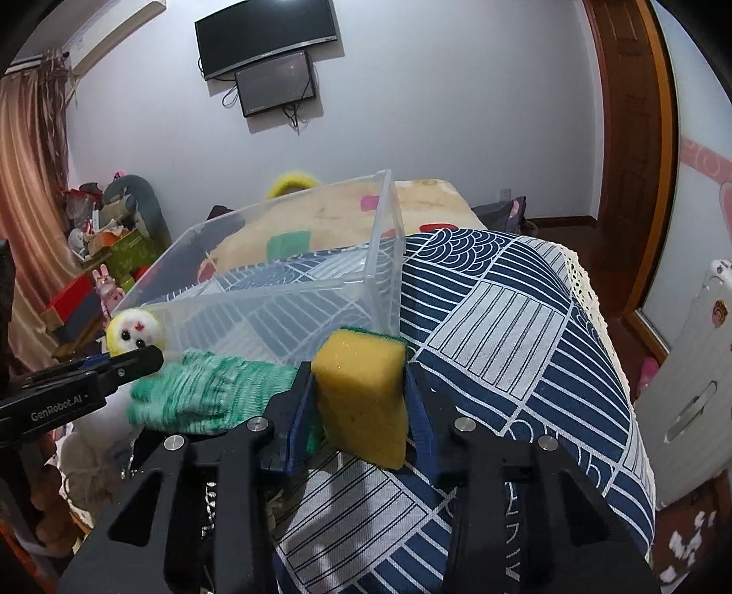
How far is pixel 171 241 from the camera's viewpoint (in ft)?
5.19

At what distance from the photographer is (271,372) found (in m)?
0.14

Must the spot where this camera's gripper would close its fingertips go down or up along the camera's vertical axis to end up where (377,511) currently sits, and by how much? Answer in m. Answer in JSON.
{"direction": "down", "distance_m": 0.068}

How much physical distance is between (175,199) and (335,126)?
1069 mm

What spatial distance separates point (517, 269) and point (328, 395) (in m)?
0.18

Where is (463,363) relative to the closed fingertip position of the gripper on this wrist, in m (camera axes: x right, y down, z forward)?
(0.063, 0.000, 0.034)

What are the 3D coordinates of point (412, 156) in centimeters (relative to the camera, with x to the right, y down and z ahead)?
(30.2, -80.7, 138.7)

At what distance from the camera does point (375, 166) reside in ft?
4.65

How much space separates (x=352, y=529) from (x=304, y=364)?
89mm

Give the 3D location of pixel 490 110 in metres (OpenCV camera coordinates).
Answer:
(0.748, -1.093, 1.196)

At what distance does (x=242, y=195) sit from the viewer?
1.47 metres

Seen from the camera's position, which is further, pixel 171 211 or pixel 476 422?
pixel 171 211

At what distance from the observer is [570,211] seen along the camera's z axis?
5.113ft

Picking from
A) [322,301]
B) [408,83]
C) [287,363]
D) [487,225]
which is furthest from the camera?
[487,225]

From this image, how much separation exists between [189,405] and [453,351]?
0.517 ft

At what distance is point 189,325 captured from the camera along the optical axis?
172mm

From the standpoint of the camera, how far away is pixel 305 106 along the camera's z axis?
3.906ft

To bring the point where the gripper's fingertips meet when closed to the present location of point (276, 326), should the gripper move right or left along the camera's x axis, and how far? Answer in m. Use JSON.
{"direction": "left", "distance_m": 0.047}

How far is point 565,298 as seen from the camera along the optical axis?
176 millimetres

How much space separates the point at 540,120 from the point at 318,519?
6.556ft

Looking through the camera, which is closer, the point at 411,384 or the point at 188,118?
the point at 411,384

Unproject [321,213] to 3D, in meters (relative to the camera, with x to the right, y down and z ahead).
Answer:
(-0.036, -0.090, 0.273)

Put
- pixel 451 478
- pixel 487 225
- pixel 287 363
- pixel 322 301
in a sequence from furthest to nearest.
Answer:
pixel 487 225 > pixel 287 363 > pixel 322 301 > pixel 451 478

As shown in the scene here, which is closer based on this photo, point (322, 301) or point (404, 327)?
point (322, 301)

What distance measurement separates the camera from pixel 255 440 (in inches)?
2.74

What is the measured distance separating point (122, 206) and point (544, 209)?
8.980ft

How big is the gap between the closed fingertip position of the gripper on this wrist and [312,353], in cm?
5.3
